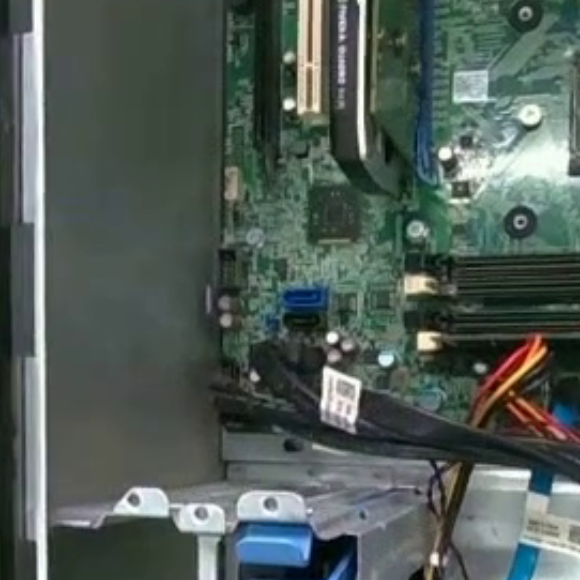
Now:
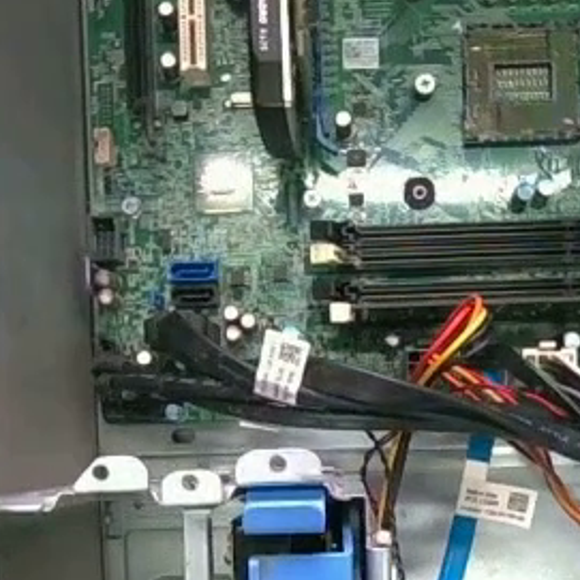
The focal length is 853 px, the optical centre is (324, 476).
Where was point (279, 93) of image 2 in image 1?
[354, 145]
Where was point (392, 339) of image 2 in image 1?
[480, 366]
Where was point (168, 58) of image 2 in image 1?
[289, 102]
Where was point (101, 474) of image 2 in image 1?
[134, 501]
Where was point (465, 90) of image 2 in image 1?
[572, 119]
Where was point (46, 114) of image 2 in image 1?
[167, 167]
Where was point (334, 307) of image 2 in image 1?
[422, 335]
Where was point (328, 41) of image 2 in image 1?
[440, 76]
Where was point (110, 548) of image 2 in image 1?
hidden
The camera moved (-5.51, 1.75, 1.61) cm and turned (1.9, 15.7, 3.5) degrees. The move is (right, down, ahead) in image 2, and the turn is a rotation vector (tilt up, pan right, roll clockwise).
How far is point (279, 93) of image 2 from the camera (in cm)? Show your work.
Match in image 1: (354, 145)
Lens distortion: small
With the camera's turn undone = (354, 145) rotated by (-1.9, -15.7, -3.5) degrees = (97, 173)
Parallax in x = 97 − 279 = -182 px
Pixels from centre = 97 − 324 = -227 px
Depth = (focal length × move right − pixels from centre × move ahead) / parallax = (853 × (-5.51) − (-227) × 1.61) / (-182) = (-4700.03 − (-365.47)) / (-182) = -4334.56 / (-182) = 23.8 cm
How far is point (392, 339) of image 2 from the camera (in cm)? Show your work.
Match in image 1: (480, 366)
Lens distortion: small
With the camera's turn undone = (480, 366) rotated by (-1.9, -15.7, -3.5) degrees = (238, 394)
Parallax in x = 238 − 392 = -154 px
Pixels from centre = 238 − 324 = -86 px
Depth = (focal length × move right − pixels from centre × move ahead) / parallax = (853 × (-5.51) − (-86) × 1.61) / (-154) = (-4700.03 − (-138.46)) / (-154) = -4561.57 / (-154) = 29.6 cm
